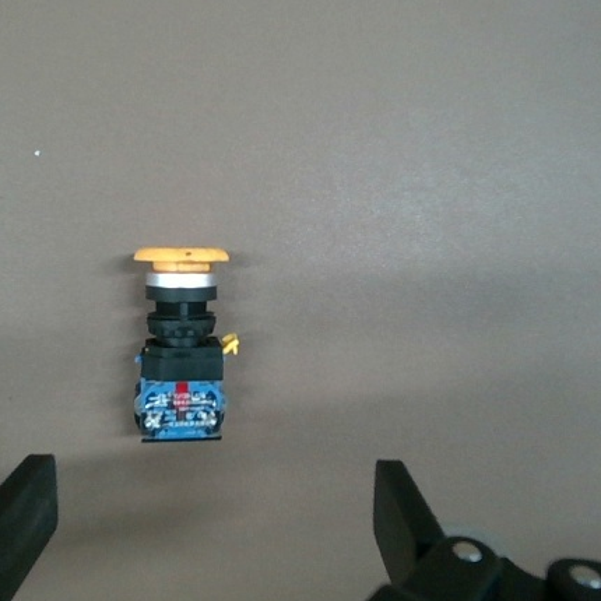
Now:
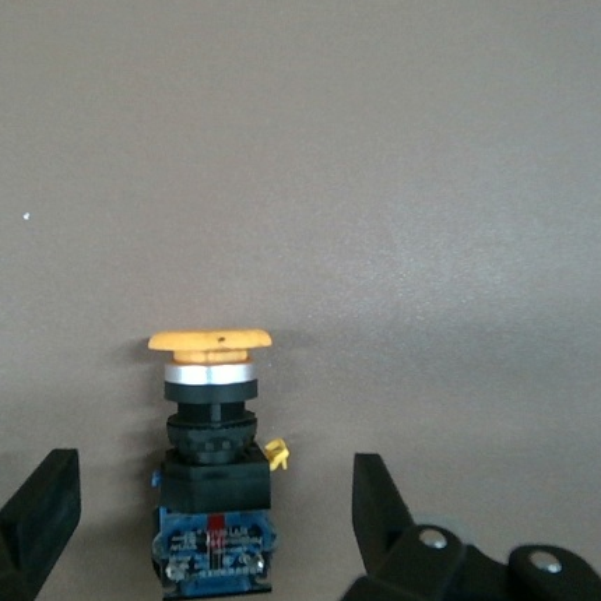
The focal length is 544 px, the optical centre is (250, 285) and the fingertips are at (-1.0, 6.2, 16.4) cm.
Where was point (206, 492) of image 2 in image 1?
[175, 367]
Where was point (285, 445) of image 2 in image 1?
[237, 337]
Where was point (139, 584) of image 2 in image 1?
[123, 430]
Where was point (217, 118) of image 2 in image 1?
[195, 77]
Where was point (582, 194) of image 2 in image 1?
[494, 151]
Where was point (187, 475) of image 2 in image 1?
[161, 354]
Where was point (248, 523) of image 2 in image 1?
[205, 390]
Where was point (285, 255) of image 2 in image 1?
[246, 191]
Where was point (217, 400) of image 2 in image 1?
[185, 300]
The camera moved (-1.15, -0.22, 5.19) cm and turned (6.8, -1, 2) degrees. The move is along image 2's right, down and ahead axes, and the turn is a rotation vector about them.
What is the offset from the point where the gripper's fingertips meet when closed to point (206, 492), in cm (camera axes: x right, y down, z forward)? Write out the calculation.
Match in image 1: (175, 367)
Lens distortion: small
Corrected for the turn = (175, 367) rotated by (-6.8, 1, -2) degrees = (187, 437)
Parallax in y = 437 − 492 = -55 px
Pixels from centre = 437 − 285 = 152 px
Depth = (focal length × move down − pixels from centre × move ahead) ÷ parallax = (544 × (-0.22) − 152 × 5.19) ÷ (-55) = (-119.68 − 788.88) ÷ (-55) = -908.56 ÷ (-55) = 16.5 cm
Right of the camera = (x − centre x) × depth ÷ focal length = (206 − 250) × 16.5 ÷ 544 = -1.3 cm
Down from the camera = (y − centre y) × depth ÷ focal length = (492 − 285) × 16.5 ÷ 544 = 6.3 cm
Offset = (right, down, depth) − fingertips = (-1.3, 6.3, 16.5) − (-1.0, 6.2, 16.4) = (-0.3, 0.1, 0.1) cm
Would closing now pinch that exact spot? yes
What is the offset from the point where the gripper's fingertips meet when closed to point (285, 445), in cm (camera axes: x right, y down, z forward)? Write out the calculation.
Match in image 1: (237, 337)
Lens distortion: small
Corrected for the turn = (237, 337) rotated by (-6.8, 1, -2) degrees = (249, 403)
Parallax in y = 403 − 445 = -42 px
Pixels from centre = 403 − 285 = 118 px
Depth = (focal length × move down − pixels from centre × move ahead) ÷ parallax = (544 × (-0.22) − 118 × 5.19) ÷ (-42) = (-119.68 − 612.42) ÷ (-42) = -732.1 ÷ (-42) = 17.4 cm
Right of the camera = (x − centre x) × depth ÷ focal length = (285 − 250) × 17.4 ÷ 544 = 1.1 cm
Down from the camera = (y − centre y) × depth ÷ focal length = (445 − 285) × 17.4 ÷ 544 = 5.1 cm
Offset = (right, down, depth) − fingertips = (1.1, 5.1, 17.4) − (-1.0, 6.2, 16.4) = (2.1, -1.1, 1.0) cm
Would closing now pinch that exact spot? maybe
